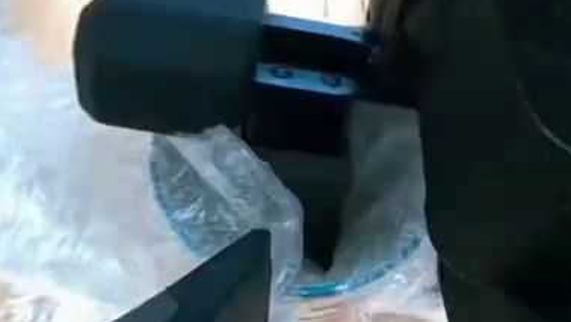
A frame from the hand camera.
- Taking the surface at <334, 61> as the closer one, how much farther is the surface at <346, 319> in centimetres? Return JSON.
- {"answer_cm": 9.1}
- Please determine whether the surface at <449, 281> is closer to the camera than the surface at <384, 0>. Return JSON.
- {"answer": true}
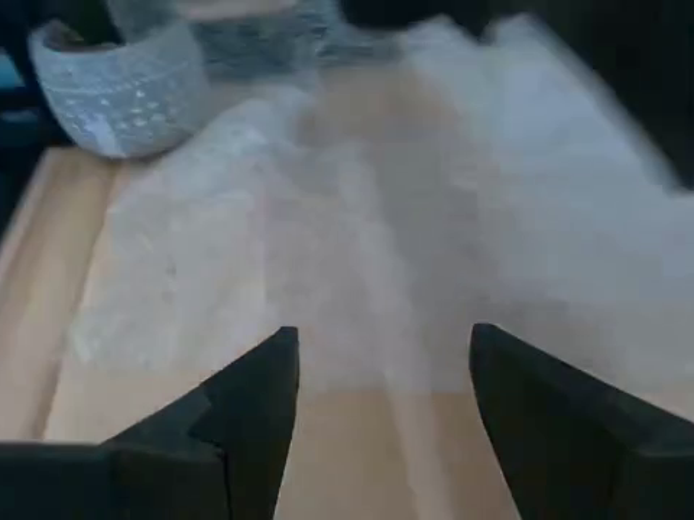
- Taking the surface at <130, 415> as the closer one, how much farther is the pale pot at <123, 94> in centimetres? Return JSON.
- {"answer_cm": 8.2}
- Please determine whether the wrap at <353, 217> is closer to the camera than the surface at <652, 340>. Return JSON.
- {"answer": false}
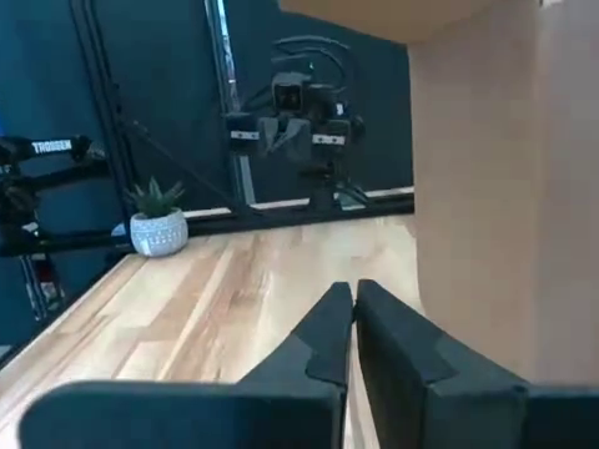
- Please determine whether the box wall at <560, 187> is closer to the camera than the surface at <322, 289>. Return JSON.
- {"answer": true}
